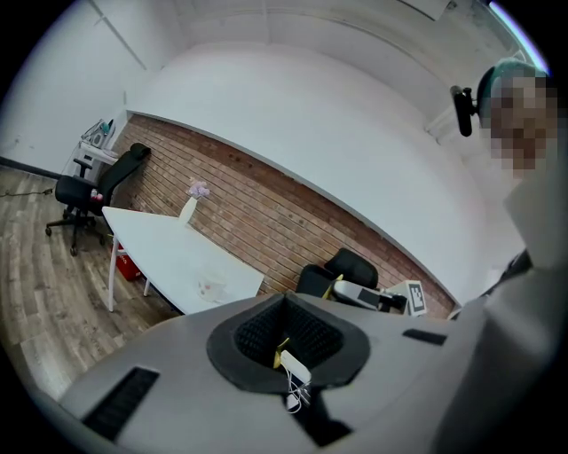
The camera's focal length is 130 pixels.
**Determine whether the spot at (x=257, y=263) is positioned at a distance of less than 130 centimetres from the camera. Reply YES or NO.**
YES

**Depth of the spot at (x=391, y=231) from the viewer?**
81.6 centimetres

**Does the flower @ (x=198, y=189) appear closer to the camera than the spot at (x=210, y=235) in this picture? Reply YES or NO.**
YES

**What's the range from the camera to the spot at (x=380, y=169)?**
82.7 centimetres

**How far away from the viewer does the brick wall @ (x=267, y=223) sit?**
95.0 centimetres

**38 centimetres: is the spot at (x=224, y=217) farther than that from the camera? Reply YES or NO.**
YES

